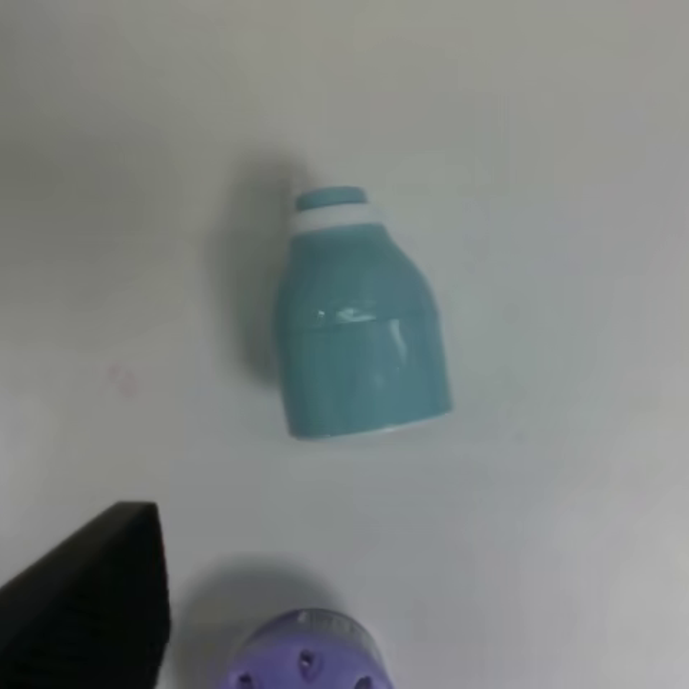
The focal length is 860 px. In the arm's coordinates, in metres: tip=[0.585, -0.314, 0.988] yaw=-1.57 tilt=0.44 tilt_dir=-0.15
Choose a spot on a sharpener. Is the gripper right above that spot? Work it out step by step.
Sharpener: at (359, 338)
Where the gripper would land: (412, 443)
Offset right in the picture ≈ -0.021 m
Offset up in the picture ≈ 0.041 m
Picture right, in the arm's axes = (cos(yaw), sin(yaw)) = (cos(-1.57), sin(-1.57)) = (0.001, -1.000)
Picture up, in the arm's axes = (-sin(yaw), cos(yaw)) = (1.000, 0.001)
Move = offset right · picture right + offset up · picture up = -0.021 · (0.001, -1.000) + 0.041 · (1.000, 0.001) = (0.041, 0.021) m
Goal = tip + move = (0.585, -0.314) + (0.041, 0.021) = (0.626, -0.293) m
Length of the move = √(0.041² + 0.021²) = 0.046 m
Lined up (within 0.02 m)? 0.046 ≥ 0.02, so no
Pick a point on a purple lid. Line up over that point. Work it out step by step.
Purple lid: at (302, 661)
Where the gripper would land: (412, 443)
Offset right in the picture ≈ -0.043 m
Offset up in the picture ≈ -0.074 m
Picture right, in the arm's axes = (cos(yaw), sin(yaw)) = (cos(-1.57), sin(-1.57)) = (0.001, -1.000)
Picture up, in the arm's axes = (-sin(yaw), cos(yaw)) = (1.000, 0.001)
Move = offset right · picture right + offset up · picture up = -0.043 · (0.001, -1.000) + (-0.074) · (1.000, 0.001) = (-0.074, 0.043) m
Goal = tip + move = (0.585, -0.314) + (-0.074, 0.043) = (0.511, -0.271) m
Length of the move = √((-0.074)² + 0.043²) = 0.086 m
Lined up before the move (within 0.02 m)? 0.086 ≥ 0.02, so no
